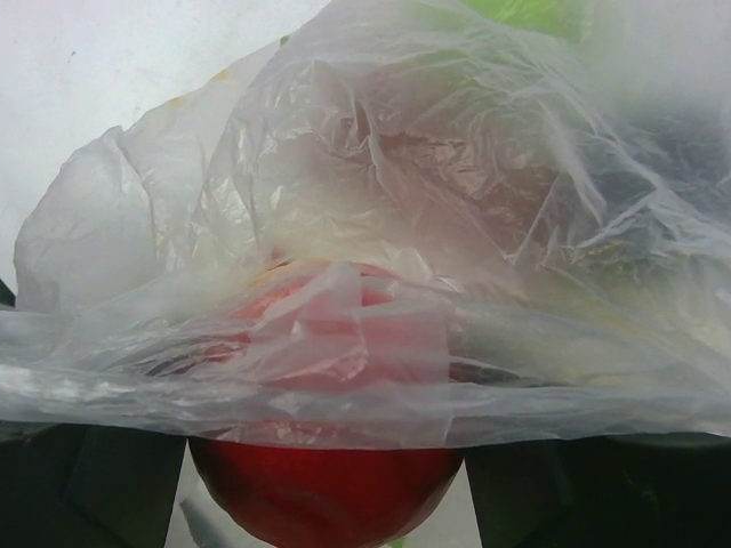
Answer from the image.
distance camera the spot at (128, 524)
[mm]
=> 91 mm
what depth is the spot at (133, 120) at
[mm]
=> 299 mm
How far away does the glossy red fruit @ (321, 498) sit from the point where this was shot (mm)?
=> 95 mm
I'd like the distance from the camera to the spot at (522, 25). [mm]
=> 237 mm
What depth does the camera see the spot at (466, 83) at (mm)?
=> 213 mm
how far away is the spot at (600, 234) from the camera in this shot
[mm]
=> 197 mm
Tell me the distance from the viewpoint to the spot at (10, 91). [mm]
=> 335 mm
